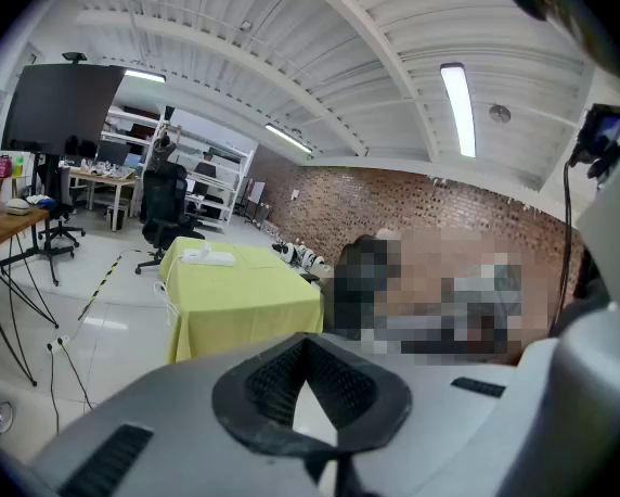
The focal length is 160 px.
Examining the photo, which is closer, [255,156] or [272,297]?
[272,297]

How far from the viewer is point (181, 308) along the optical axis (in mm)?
360

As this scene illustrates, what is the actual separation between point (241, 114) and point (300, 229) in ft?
10.061

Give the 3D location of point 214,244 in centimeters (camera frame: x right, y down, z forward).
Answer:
(-54.2, -2.5, 84.5)

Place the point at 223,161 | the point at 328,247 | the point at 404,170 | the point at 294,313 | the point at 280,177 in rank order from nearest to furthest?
the point at 294,313, the point at 404,170, the point at 328,247, the point at 223,161, the point at 280,177

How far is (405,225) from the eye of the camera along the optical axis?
2.387 metres

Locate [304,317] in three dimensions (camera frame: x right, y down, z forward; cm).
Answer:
(-2.6, 31.5, 71.0)

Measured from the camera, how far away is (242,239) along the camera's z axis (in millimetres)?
3664

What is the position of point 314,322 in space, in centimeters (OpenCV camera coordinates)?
(2.6, 36.9, 76.7)

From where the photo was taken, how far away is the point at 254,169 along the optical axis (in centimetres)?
757.9

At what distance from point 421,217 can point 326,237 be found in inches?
73.44

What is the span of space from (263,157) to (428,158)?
680.4cm

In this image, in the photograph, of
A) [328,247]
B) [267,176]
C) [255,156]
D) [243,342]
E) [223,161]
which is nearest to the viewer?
[243,342]

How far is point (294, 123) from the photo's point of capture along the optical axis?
10.266ft

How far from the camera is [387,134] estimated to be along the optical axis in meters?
2.388

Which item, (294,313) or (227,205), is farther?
(227,205)

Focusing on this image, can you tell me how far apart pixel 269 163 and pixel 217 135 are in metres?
2.400

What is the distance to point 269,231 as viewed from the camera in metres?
4.935

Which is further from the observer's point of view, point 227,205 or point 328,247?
point 227,205

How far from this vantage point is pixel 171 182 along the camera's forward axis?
54.04 inches

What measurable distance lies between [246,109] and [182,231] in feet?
10.281

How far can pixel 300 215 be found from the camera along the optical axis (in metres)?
4.291

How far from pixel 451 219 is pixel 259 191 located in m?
5.704
